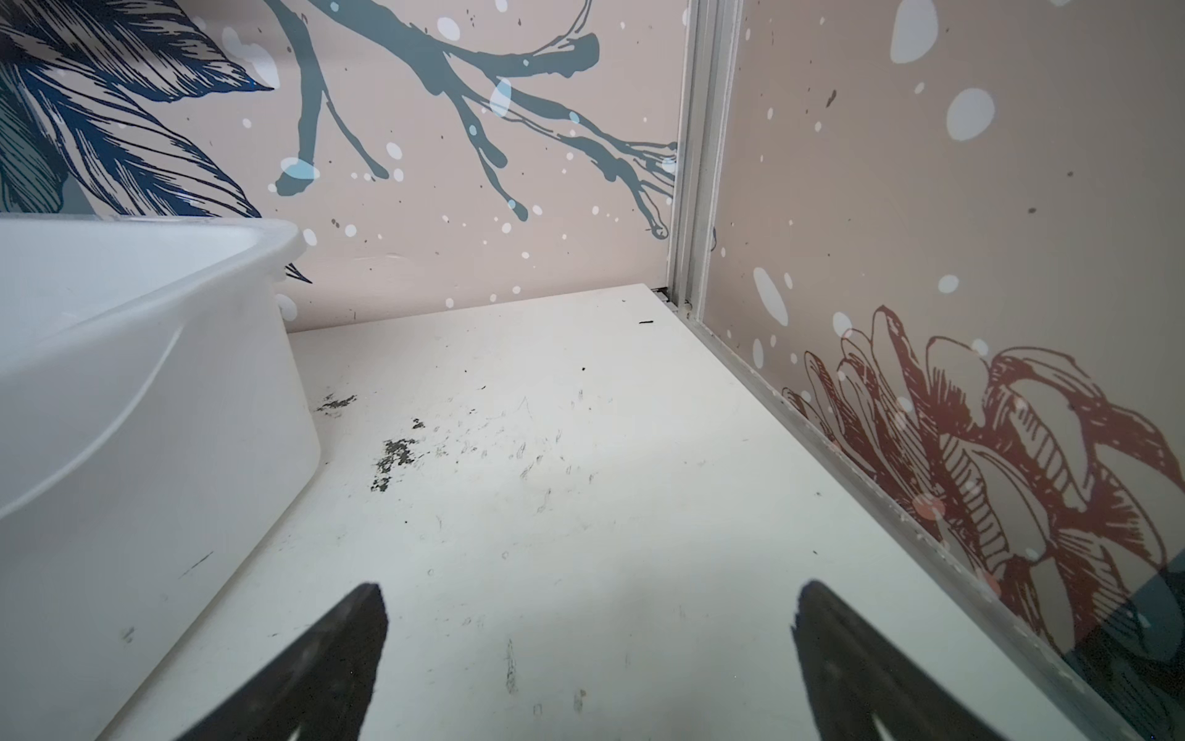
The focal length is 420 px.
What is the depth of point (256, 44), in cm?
34.6
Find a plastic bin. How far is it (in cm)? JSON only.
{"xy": [162, 451], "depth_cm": 16.3}
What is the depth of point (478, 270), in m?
0.481
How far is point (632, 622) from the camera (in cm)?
20.2
